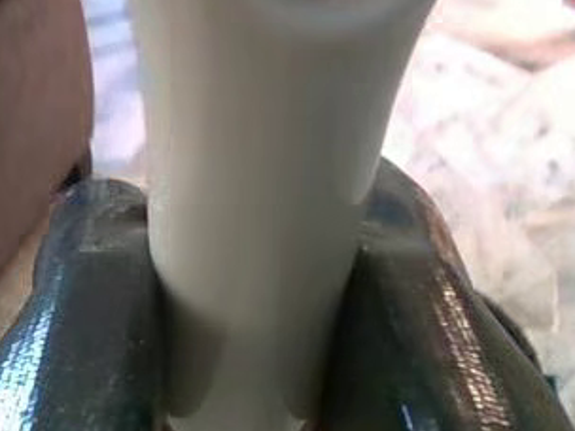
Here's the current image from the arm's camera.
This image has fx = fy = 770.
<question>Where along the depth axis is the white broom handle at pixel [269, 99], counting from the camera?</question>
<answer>2.3 inches</answer>
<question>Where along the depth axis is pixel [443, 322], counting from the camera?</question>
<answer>2.7 inches</answer>
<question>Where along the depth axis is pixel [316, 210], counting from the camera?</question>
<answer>2.7 inches</answer>
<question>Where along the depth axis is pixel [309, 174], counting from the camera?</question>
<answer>2.5 inches</answer>
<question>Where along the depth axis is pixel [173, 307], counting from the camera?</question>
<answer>3.0 inches</answer>
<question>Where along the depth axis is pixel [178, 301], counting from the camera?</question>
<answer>2.9 inches</answer>
